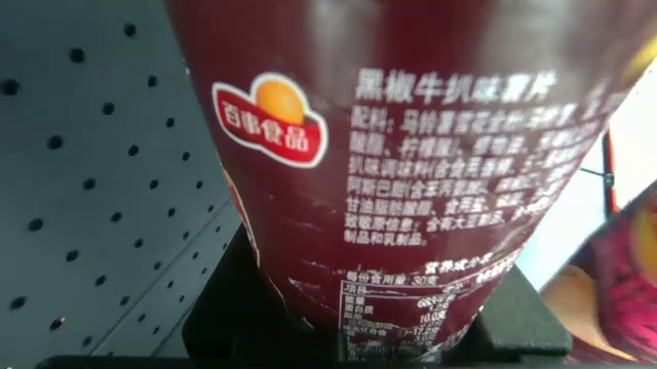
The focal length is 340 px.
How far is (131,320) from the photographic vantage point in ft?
0.67

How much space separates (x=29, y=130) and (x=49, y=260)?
59mm

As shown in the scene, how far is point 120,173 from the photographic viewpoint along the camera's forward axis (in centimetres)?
16.7

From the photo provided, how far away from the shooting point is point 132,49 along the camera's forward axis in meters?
0.15

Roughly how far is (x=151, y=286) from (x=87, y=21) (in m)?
0.15

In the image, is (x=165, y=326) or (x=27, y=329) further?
(x=165, y=326)

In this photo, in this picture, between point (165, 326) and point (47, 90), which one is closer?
point (47, 90)

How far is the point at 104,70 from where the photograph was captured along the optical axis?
0.471 ft

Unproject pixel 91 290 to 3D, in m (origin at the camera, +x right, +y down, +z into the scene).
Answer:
(-0.121, 0.052, 0.172)

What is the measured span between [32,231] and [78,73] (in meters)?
0.07

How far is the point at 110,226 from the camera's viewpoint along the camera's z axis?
170mm

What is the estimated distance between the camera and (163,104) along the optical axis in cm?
17.8

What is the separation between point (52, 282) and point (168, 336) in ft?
0.36

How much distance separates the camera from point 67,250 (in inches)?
6.03

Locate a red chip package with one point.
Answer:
(411, 154)

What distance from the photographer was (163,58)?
0.555ft

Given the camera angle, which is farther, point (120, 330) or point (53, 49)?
point (120, 330)

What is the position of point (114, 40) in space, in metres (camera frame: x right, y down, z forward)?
(-0.091, -0.063, 0.143)
